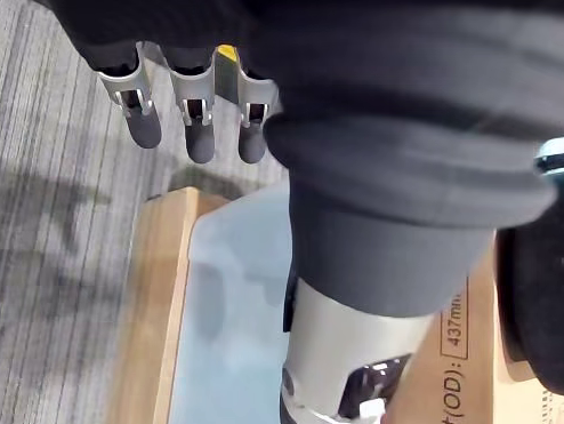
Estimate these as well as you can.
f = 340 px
How far off is the surface at [216, 183] from the surface at [362, 180]? No need to be exact.
70 cm

Estimate the camera's range to the surface at [547, 303]. No need to be exact.
20 cm

Which sits closer to the camera, the surface at [214, 280] or the surface at [362, 180], in this frame?
the surface at [362, 180]

Distance from camera to the surface at [30, 305]: does it exceed 30 cm? Write 1 for yes and 0 for no.
1

